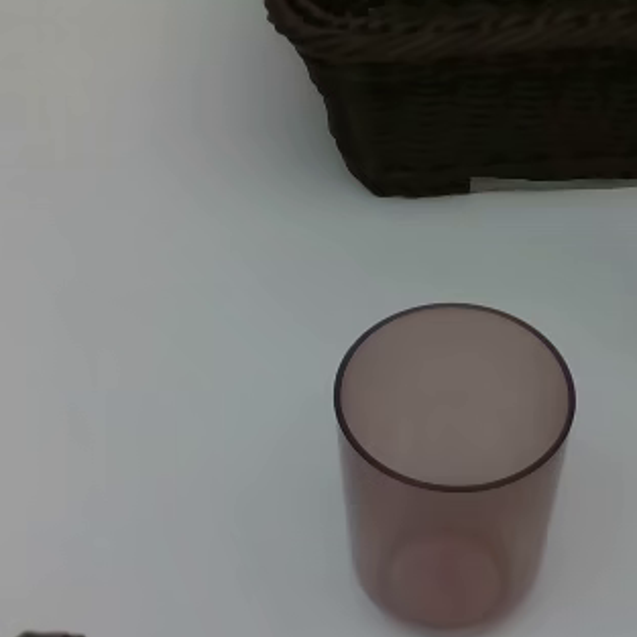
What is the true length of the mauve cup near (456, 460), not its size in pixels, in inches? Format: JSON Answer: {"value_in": 4.3}
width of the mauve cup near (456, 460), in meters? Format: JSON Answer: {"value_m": 0.062}
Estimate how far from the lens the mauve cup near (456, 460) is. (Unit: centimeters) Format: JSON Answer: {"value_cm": 41.3}
